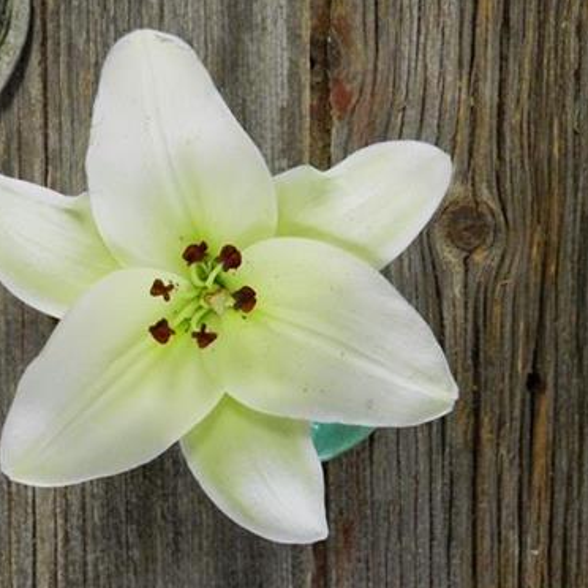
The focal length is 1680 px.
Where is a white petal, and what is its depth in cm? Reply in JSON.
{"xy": [329, 340], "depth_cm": 50.1}
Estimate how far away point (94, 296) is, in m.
0.495
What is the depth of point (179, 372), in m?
0.509
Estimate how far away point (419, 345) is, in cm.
49.1
